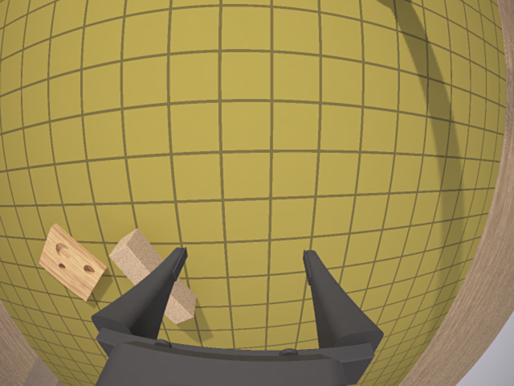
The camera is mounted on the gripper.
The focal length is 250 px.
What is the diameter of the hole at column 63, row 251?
2.7cm

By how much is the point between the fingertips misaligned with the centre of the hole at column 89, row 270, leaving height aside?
23.8cm

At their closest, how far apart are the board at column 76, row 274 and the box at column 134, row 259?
5.2cm

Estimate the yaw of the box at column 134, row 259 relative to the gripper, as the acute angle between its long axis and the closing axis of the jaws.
61°

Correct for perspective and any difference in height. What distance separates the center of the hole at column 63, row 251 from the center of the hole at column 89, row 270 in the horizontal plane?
4.7cm

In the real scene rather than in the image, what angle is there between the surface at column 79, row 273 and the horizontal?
1°

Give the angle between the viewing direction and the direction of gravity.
20°

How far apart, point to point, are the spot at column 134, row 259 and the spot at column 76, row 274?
13.3cm

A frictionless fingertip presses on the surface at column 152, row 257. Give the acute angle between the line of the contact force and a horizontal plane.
0°

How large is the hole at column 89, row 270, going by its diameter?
1.9cm

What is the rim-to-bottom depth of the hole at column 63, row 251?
0.5cm

